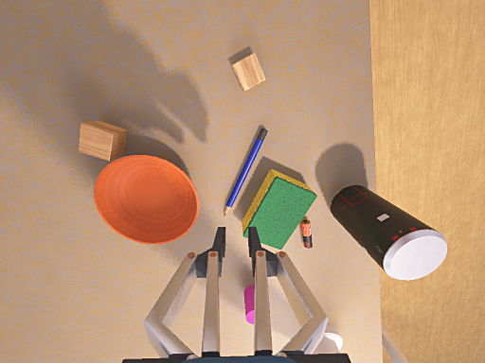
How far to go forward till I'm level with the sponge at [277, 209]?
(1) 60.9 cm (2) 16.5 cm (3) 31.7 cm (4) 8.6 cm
(4) 8.6 cm
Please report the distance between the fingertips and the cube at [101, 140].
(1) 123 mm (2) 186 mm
(2) 186 mm
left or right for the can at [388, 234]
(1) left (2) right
(2) right
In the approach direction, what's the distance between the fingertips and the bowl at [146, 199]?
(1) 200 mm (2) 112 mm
(2) 112 mm
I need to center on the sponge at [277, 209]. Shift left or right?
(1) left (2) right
(2) right
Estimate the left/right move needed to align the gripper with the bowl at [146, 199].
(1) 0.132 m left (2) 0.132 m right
(1) 0.132 m left
